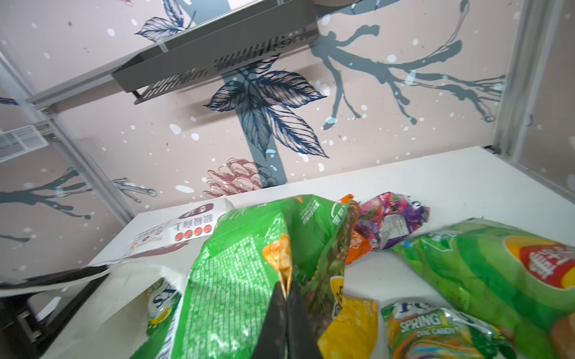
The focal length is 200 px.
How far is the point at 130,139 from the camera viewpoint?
63.5 centimetres

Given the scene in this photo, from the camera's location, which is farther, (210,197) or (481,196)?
(210,197)

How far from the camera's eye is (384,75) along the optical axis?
0.485 meters

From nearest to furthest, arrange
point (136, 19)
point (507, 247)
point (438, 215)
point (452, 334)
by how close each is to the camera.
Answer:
point (452, 334) → point (507, 247) → point (438, 215) → point (136, 19)

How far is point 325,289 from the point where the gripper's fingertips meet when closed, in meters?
0.026

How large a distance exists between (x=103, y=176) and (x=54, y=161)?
11.9cm

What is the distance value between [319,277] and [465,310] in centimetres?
26.4

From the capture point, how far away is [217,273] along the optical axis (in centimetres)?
10.2

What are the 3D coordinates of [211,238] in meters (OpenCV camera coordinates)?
(-0.044, 0.034, 0.120)

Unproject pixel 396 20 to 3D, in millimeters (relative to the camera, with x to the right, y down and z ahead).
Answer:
(239, -313, 432)

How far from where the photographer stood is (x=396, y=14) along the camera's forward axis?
42.6 centimetres

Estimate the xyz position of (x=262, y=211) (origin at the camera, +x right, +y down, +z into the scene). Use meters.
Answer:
(-0.014, 0.019, 0.119)

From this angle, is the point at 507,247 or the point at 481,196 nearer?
the point at 507,247

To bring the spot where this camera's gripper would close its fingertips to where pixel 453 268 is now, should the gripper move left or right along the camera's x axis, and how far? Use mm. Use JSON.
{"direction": "right", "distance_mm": 211}

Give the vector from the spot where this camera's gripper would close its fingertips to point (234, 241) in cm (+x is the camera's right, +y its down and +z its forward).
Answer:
(-2.9, -1.7, 1.6)

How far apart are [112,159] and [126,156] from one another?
54 mm

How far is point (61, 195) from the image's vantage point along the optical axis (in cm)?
61.3

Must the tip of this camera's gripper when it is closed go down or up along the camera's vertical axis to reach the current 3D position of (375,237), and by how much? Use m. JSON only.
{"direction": "down", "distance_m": 0.035}

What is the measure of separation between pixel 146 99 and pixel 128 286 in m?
0.336

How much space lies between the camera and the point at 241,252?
0.105 metres

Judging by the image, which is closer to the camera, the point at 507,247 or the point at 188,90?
the point at 507,247

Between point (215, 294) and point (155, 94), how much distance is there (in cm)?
44.9

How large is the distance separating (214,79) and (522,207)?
69.0cm

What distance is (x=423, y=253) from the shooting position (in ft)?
0.918

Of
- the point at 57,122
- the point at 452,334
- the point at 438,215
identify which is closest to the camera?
the point at 452,334

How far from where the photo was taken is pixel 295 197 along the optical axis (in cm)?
13.0

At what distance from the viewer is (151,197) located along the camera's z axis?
0.741m
